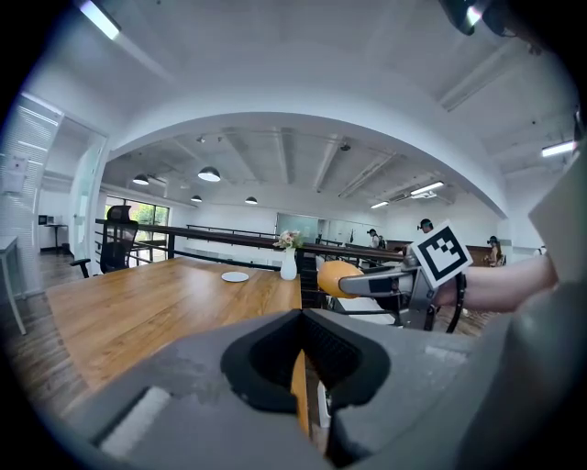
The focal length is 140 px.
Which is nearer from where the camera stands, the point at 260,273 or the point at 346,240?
the point at 260,273

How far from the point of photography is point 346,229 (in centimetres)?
590.8

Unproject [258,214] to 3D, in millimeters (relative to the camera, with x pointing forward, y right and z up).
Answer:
(6019, -1667, 1032)

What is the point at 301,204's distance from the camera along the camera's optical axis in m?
5.963

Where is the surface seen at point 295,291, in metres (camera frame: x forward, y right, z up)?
(0.699, 0.002, -0.284)

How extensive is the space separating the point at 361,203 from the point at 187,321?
6.837 meters

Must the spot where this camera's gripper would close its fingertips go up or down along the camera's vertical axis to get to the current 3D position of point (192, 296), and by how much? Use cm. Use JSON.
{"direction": "down", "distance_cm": 19.0}

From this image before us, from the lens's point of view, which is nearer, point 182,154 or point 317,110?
point 317,110

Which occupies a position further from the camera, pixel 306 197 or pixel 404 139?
pixel 306 197

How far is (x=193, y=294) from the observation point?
19.17 inches

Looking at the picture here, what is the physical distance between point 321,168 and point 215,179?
3500 mm

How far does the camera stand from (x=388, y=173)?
12.171ft

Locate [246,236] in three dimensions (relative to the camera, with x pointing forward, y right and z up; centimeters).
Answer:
(109.4, -40.2, 0.8)

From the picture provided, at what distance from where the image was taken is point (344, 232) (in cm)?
590.7

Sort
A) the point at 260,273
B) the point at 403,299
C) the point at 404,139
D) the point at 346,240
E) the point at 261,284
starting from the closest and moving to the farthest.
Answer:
the point at 403,299, the point at 261,284, the point at 260,273, the point at 404,139, the point at 346,240

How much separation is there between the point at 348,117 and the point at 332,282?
1.529 metres

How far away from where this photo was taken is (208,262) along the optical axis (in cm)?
95.3

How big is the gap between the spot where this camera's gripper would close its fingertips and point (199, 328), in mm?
412

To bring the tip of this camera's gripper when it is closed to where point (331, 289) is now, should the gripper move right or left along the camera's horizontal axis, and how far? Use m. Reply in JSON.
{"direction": "right", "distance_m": 0.052}

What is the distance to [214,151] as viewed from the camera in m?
3.767

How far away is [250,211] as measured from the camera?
6.004m

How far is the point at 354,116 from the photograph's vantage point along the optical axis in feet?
3.382

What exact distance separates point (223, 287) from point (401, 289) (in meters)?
0.696

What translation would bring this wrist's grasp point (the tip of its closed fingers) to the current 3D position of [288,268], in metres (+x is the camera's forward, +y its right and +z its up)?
(0.730, -0.051, -0.139)

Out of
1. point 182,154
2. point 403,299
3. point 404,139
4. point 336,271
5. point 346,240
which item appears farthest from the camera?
point 346,240

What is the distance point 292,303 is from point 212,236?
90.7 centimetres

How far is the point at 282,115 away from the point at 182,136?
3.802 metres
